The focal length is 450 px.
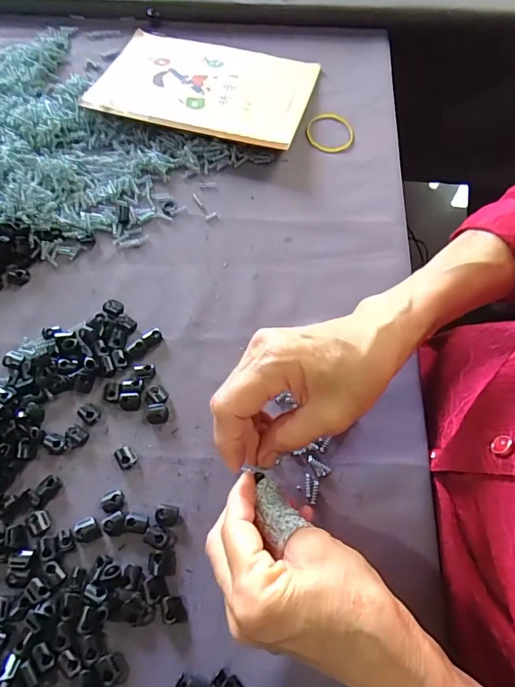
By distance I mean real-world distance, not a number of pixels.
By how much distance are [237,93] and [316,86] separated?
8.8 centimetres

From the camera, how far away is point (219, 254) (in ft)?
1.261

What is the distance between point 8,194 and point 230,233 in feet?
0.629

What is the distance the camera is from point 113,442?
318 millimetres

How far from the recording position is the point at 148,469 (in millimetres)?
310

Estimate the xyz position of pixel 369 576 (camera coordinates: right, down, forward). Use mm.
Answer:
(54, 112, 215)

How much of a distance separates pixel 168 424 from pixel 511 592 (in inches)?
8.93

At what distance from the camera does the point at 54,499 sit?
0.989 ft

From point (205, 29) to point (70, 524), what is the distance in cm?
52.9

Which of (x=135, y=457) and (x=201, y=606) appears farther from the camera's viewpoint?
(x=135, y=457)

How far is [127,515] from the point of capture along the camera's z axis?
0.296 meters

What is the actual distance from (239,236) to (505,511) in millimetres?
282

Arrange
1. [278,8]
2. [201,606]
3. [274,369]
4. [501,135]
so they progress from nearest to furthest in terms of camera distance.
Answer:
[274,369] < [201,606] < [278,8] < [501,135]

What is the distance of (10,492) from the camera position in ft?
0.993

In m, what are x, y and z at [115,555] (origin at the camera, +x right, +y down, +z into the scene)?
(-0.092, 0.137, 0.289)

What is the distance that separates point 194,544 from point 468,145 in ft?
2.007

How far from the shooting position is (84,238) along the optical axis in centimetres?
38.7

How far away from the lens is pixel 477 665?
272 millimetres

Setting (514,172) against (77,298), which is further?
(514,172)

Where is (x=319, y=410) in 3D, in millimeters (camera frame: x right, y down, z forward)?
(33, 36, 238)

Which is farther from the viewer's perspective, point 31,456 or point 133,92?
point 133,92

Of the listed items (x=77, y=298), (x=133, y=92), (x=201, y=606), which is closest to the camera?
(x=201, y=606)

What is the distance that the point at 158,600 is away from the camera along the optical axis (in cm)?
27.5
